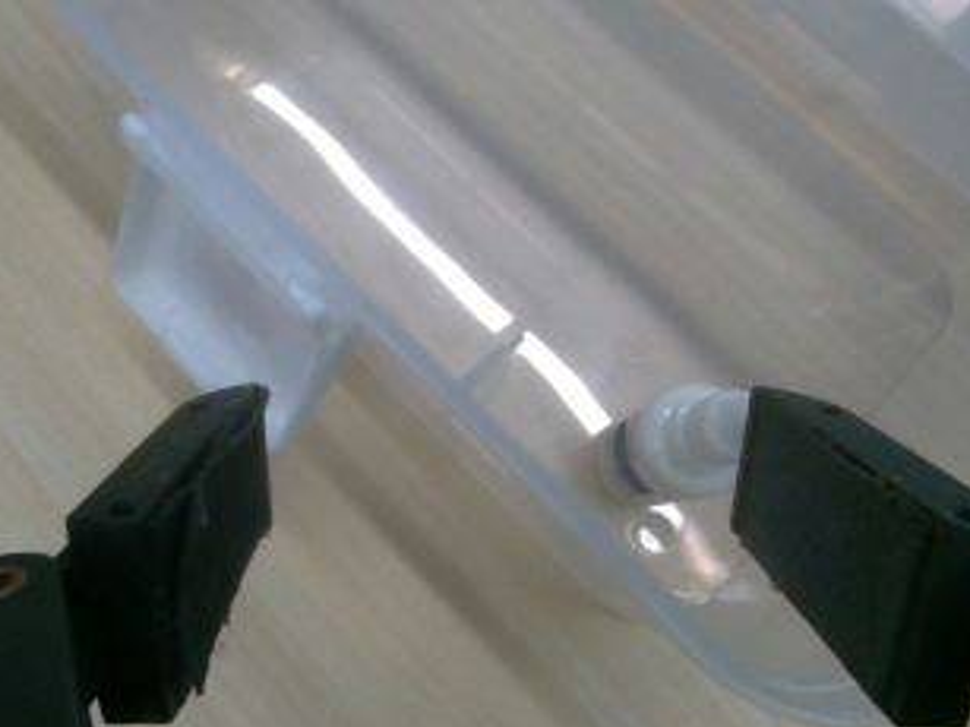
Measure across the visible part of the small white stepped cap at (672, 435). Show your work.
True size ~ 3.0 cm
Edge pixels: (672, 390), (672, 497)
Size in pixels = 497 - 390 = 107 px
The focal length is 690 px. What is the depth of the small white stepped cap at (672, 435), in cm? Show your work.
Distance from the camera = focal length * true size / size in pixels = 690 * 3.0 / 107 = 19.3 cm
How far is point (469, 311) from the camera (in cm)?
23.9
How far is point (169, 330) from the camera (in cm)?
18.3
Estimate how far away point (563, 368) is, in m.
0.235
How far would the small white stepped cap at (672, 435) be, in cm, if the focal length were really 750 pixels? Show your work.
Distance from the camera = focal length * true size / size in pixels = 750 * 3.0 / 107 = 21.0 cm
